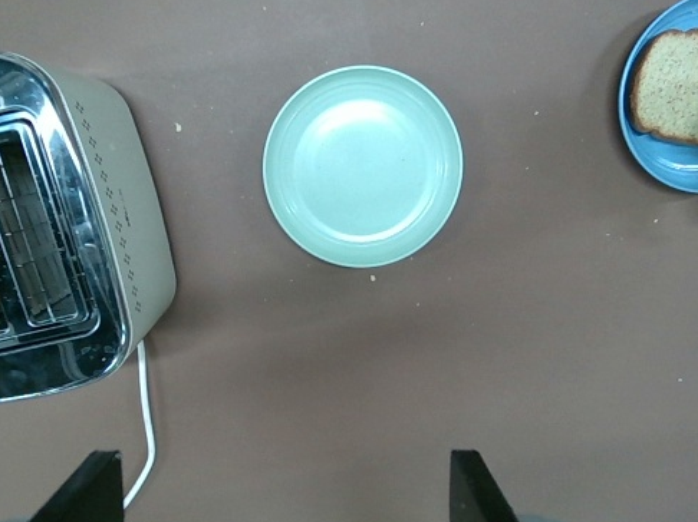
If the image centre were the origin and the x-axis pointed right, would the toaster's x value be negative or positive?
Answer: negative
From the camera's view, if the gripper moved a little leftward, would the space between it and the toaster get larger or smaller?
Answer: smaller
